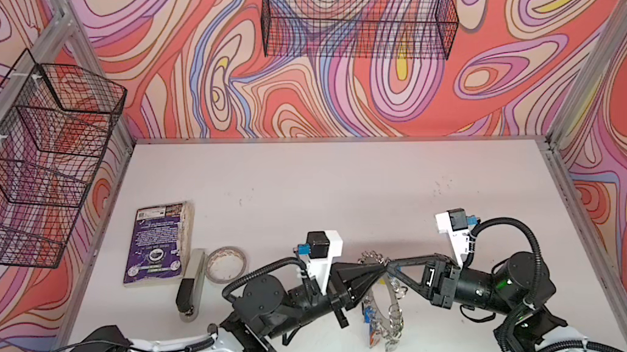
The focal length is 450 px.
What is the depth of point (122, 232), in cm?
105.9
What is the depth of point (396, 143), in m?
1.288
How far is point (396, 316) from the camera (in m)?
0.700
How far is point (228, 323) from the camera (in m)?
0.650
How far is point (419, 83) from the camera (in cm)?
116.2
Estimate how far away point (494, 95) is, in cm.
118.8
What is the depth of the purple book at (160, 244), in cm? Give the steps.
Endpoints: (130, 241), (190, 246)
Actual size ~ 14.0 cm
Apparent size = sqrt((190 - 130)**2 + (246 - 241)**2) = 60 px
Distance from the camera = focal length * actual size / apparent size = 450 * 14.0 / 60 = 105.0 cm
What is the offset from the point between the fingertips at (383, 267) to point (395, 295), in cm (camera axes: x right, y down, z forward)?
1.7, 3.9, -1.7
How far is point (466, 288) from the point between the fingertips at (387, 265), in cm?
12.3
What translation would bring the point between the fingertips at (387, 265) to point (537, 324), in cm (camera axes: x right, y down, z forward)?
20.8, 7.4, -6.5
